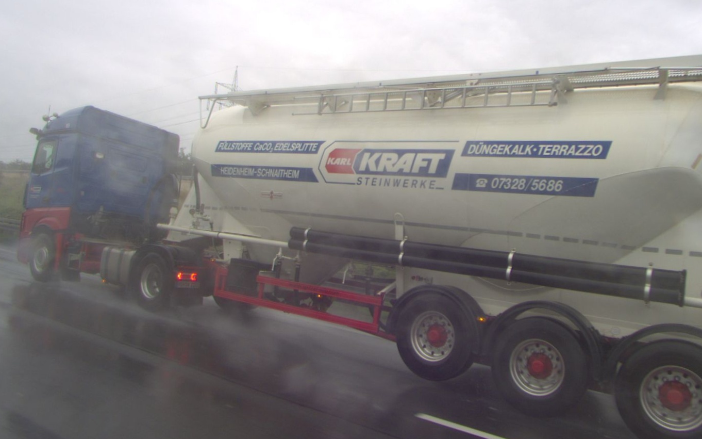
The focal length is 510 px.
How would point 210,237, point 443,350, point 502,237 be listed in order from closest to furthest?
point 502,237, point 443,350, point 210,237

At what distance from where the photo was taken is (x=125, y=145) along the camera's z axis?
1091 centimetres

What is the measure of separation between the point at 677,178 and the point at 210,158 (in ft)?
23.9

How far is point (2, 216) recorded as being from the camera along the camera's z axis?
107 feet

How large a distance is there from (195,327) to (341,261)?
8.89ft

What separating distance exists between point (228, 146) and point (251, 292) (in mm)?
2480

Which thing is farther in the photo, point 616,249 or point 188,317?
point 188,317

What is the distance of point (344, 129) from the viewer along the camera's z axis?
7.27 metres

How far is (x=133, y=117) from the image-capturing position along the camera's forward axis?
11.1m

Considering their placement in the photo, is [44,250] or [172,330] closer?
[172,330]

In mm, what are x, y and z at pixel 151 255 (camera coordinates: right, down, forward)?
(-3630, 638, 9451)

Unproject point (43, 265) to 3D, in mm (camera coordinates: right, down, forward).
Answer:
(-6572, 958, 11206)

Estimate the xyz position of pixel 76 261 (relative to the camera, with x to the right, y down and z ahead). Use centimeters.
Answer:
(-551, 82, 1051)

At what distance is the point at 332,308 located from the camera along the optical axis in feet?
23.5

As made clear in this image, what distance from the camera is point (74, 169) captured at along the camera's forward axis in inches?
421

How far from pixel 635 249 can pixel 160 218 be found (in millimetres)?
9683

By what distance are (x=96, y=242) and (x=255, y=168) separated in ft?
14.9

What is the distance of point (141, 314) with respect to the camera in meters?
8.44

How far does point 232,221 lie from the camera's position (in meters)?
8.76

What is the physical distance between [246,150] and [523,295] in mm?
4720

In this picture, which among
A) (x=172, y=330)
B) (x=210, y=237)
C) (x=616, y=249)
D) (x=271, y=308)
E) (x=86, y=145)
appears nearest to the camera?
(x=616, y=249)

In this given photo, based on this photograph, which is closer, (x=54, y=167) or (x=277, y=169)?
(x=277, y=169)

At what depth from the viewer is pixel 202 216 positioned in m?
9.51
